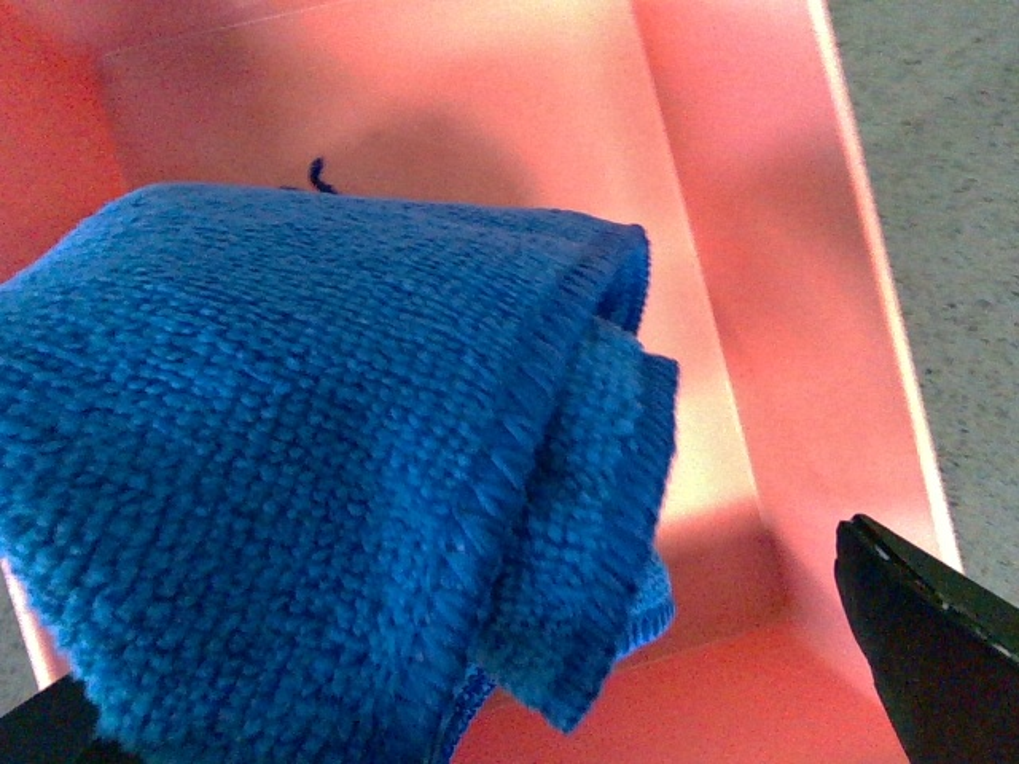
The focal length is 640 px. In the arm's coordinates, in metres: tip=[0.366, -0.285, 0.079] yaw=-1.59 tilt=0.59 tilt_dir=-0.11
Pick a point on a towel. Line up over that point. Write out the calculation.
Towel: at (338, 446)
Where the gripper would land: (558, 532)
Gap right in the picture ≈ -0.029 m
Gap up in the picture ≈ 0.013 m
Picture right, in the arm's axes = (cos(yaw), sin(yaw)) = (cos(-1.59), sin(-1.59)) = (-0.019, -1.000)
Picture up, in the arm's axes = (-sin(yaw), cos(yaw)) = (1.000, -0.019)
Move = gap right · picture right + gap up · picture up = -0.029 · (-0.019, -1.000) + 0.013 · (1.000, -0.019) = (0.014, 0.029) m
Target = tip + move = (0.366, -0.285) + (0.014, 0.029) = (0.380, -0.256) m
Length of the move = √(0.014² + 0.029²) = 0.032 m
Lined up before moving (within 0.02 m)? 0.032 ≥ 0.02, so no
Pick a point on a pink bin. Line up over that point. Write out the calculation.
Pink bin: at (433, 102)
Where the gripper would land: (558, 532)
Gap right in the picture ≈ -0.031 m
Gap up in the picture ≈ 0.147 m
Picture right, in the arm's axes = (cos(yaw), sin(yaw)) = (cos(-1.59), sin(-1.59)) = (-0.019, -1.000)
Picture up, in the arm's axes = (-sin(yaw), cos(yaw)) = (1.000, -0.019)
Move = gap right · picture right + gap up · picture up = -0.031 · (-0.019, -1.000) + 0.147 · (1.000, -0.019) = (0.148, 0.028) m
Target = tip + move = (0.366, -0.285) + (0.148, 0.028) = (0.514, -0.257) m
Length of the move = √(0.148² + 0.028²) = 0.151 m
Lined up before moving (within 0.02 m)? 0.151 ≥ 0.02, so no
